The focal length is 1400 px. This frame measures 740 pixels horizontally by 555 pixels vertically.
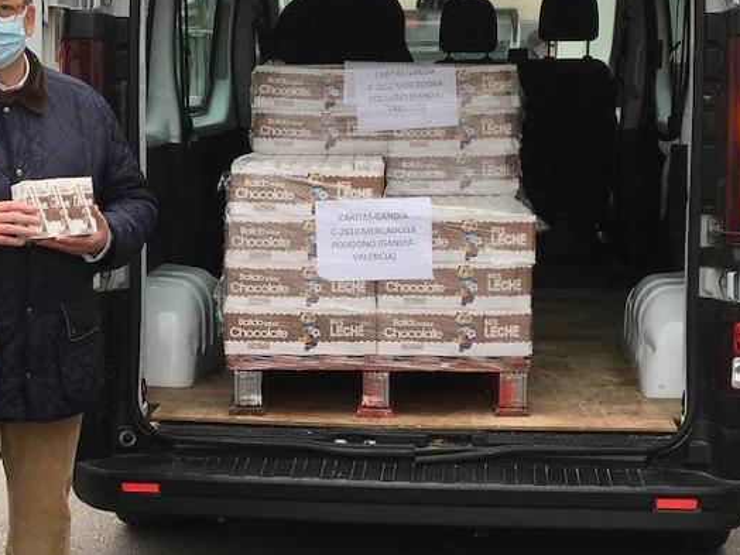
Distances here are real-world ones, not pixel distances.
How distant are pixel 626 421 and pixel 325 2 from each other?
2.40 meters

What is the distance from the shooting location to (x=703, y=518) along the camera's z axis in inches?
148

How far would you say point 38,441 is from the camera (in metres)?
3.68

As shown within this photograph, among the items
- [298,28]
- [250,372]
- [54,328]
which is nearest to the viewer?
[54,328]

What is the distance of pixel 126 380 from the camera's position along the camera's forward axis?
13.1ft

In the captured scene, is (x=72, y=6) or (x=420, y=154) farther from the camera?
(x=420, y=154)

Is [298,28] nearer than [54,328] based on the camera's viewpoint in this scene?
No

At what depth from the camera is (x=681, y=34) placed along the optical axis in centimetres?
566

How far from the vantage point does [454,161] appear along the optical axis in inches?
179

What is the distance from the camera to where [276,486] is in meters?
3.83

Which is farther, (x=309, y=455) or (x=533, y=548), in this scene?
(x=533, y=548)

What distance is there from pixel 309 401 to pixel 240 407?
27cm

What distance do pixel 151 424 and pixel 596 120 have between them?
12.0 ft

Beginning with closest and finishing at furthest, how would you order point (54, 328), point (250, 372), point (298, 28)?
point (54, 328) < point (250, 372) < point (298, 28)

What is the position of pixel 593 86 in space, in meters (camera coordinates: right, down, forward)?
(1.11, -0.95, 7.02)

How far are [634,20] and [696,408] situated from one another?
3.27 meters

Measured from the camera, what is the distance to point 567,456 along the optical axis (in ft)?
13.0

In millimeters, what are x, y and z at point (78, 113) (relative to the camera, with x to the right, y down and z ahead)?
(-760, -427, 3629)

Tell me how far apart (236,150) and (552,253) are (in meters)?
1.77

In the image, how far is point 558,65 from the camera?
6975 mm

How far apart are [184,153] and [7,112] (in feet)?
5.86

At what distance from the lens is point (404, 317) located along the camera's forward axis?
4.26 metres

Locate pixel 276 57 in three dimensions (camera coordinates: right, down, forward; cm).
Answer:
(-40, -93, 592)
